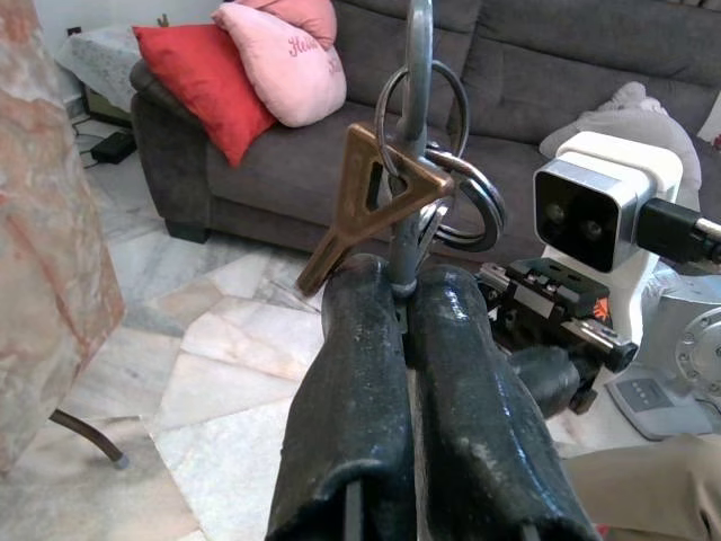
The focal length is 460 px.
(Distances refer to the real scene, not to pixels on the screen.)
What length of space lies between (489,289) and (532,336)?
28 mm

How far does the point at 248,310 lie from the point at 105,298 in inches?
19.01

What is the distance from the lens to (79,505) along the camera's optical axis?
889 mm

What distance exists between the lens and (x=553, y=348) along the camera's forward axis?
7.03 inches

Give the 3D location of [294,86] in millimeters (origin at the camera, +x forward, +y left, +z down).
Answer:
(1250, 192, -506)

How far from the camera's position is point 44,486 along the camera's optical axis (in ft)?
2.965

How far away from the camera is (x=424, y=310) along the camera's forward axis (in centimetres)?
8.5

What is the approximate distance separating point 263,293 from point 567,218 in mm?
1280

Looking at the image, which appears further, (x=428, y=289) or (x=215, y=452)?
(x=215, y=452)

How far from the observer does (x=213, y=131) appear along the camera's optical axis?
121.8 centimetres

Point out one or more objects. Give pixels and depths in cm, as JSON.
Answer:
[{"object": "keys", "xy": [419, 186], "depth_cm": 8.4}]

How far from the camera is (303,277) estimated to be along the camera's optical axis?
0.113m

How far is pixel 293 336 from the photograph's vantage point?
1.295m

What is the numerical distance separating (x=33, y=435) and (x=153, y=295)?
615 mm

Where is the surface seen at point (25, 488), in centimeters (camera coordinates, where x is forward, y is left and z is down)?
(89.5, 66.5, 42.6)

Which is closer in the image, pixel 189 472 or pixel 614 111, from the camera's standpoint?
pixel 189 472

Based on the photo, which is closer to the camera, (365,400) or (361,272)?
(365,400)

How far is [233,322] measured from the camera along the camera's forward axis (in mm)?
1298
